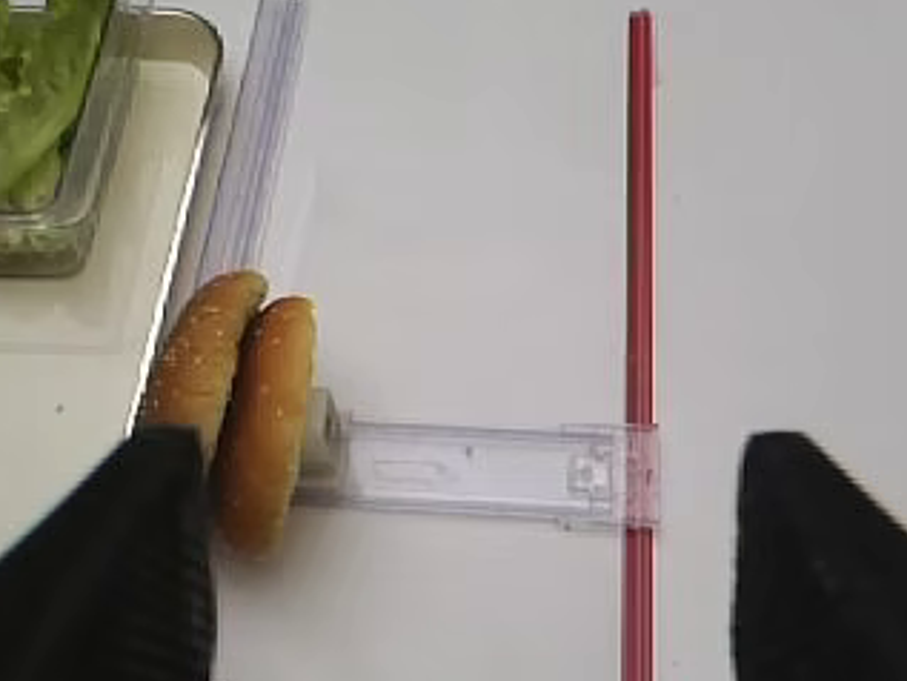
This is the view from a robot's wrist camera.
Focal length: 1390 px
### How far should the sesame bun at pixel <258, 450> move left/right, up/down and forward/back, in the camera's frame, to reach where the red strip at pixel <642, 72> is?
14.4cm right, 13.1cm up, 18.1cm forward

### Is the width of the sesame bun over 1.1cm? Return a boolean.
True

